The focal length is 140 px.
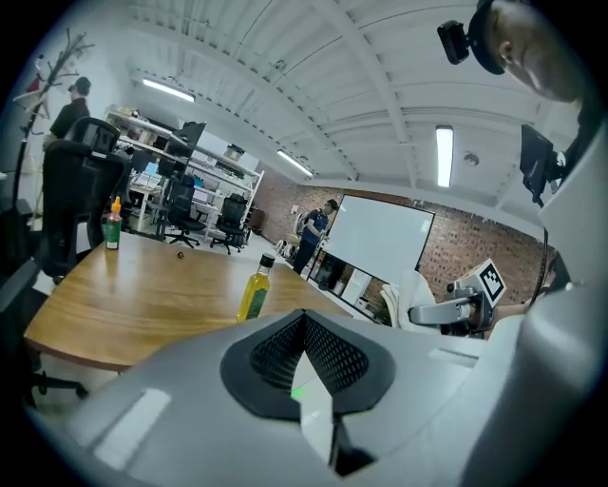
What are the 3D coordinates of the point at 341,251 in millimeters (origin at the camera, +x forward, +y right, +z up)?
(1877, 508, -153)

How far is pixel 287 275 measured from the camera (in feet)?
2.711

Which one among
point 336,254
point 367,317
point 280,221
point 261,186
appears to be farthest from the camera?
point 261,186

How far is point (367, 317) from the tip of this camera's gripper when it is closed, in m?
2.926

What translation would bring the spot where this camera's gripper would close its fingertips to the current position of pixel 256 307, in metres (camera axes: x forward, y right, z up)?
(0.223, -0.125, -0.117)

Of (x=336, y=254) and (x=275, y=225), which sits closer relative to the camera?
(x=336, y=254)

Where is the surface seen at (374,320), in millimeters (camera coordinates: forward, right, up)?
(2348, 1348, -1515)

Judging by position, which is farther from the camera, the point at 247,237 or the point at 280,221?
the point at 280,221

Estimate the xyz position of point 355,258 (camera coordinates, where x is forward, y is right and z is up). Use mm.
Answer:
(1710, 647, -224)

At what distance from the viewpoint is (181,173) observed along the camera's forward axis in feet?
3.888

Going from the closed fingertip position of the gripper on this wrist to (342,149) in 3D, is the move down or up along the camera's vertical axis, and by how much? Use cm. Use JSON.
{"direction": "up", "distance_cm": 198.8}

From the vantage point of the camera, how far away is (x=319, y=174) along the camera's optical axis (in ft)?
14.654

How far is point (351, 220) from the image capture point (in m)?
1.865

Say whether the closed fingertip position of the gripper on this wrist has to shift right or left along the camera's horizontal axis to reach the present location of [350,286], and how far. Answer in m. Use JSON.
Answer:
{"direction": "right", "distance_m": 0.889}

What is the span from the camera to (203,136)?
11.974ft

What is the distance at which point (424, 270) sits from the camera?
214.9 centimetres

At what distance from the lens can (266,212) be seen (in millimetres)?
5862

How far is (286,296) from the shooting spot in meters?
0.576

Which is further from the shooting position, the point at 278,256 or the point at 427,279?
the point at 278,256

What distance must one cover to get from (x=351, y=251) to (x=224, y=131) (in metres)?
3.999

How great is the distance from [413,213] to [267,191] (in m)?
5.946

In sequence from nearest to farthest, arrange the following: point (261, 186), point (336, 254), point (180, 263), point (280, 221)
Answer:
point (180, 263) < point (336, 254) < point (280, 221) < point (261, 186)

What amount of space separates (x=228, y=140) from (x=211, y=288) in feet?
13.535

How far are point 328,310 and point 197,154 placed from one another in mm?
4983

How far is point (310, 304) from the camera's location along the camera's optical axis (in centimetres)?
58.5

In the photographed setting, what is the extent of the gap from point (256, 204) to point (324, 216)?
509.9cm

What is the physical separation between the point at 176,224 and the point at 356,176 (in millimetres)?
4030
